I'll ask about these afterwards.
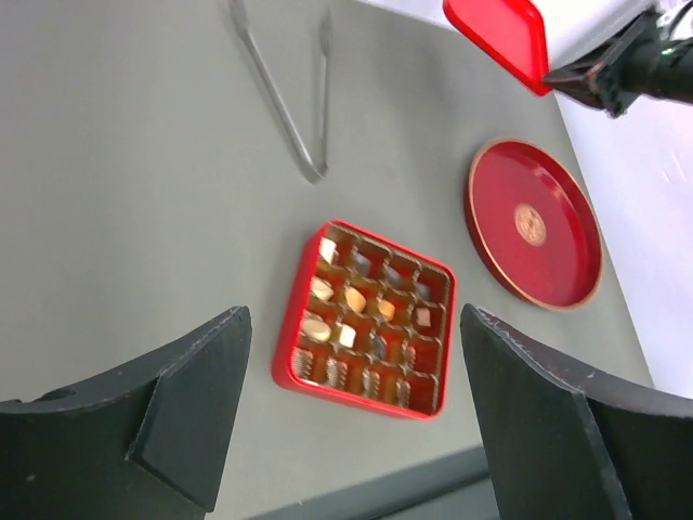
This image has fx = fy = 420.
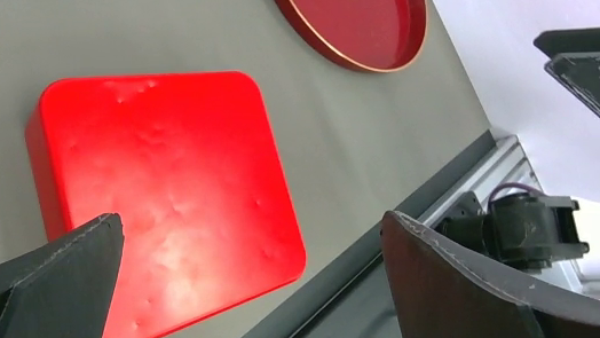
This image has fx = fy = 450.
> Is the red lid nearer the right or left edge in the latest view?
left
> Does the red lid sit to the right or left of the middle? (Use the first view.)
right
